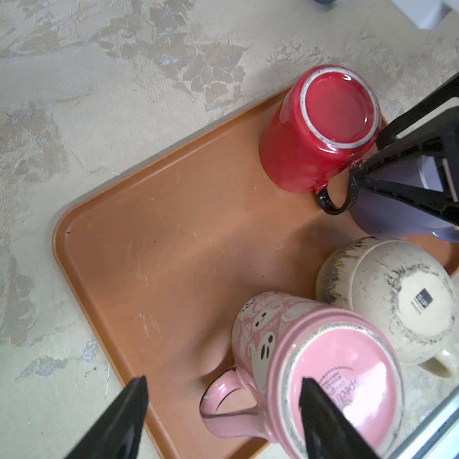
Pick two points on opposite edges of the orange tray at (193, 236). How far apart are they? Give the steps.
Physical size ≈ 28.1 cm
Edges: (109, 359), (355, 224)
Apparent size = √((355 - 109)² + (359 - 224)²) = 281 px
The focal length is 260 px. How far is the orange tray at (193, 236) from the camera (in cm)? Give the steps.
Distance = focal length · physical size / apparent size = 260 · 28.1 / 281 = 26.0 cm
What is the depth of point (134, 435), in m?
0.081
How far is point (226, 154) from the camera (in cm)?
28.3
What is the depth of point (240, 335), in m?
0.222
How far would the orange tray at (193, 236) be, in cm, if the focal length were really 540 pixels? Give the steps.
Distance = focal length · physical size / apparent size = 540 · 28.1 / 281 = 54.0 cm
